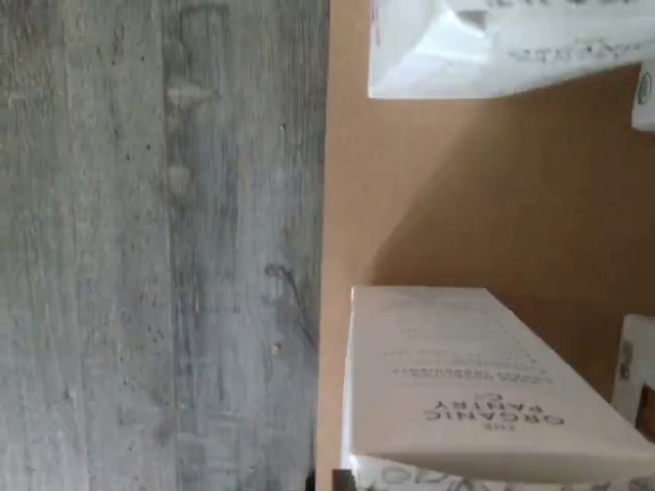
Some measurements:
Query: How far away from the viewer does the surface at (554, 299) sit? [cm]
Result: 30.7 centimetres
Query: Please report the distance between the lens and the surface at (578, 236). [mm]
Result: 301 millimetres
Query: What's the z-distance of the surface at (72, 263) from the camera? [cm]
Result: 36.9 centimetres
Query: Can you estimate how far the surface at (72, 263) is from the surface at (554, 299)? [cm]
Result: 27.2 centimetres
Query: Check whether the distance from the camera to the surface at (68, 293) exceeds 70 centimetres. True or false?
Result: false
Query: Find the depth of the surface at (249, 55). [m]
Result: 0.353 metres
